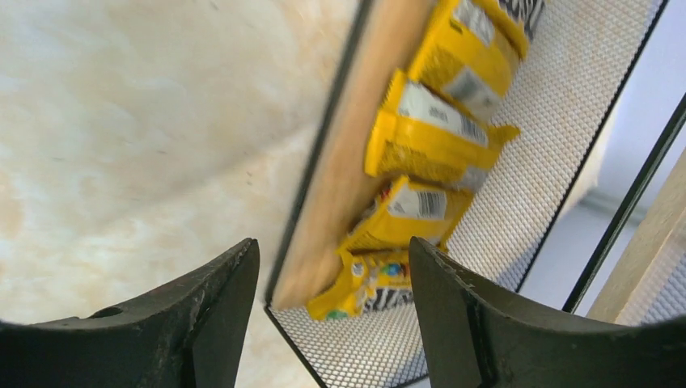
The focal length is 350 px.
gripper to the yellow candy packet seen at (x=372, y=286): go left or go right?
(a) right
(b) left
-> (a) right
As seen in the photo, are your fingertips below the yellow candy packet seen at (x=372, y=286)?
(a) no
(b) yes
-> (a) no
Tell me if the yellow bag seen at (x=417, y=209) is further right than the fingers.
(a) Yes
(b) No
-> (a) Yes
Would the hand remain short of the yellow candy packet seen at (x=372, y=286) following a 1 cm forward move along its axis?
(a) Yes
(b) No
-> (a) Yes
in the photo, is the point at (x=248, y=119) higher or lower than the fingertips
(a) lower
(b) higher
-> (b) higher
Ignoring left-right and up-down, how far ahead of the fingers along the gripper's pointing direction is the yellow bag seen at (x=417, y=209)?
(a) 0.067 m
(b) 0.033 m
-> (a) 0.067 m
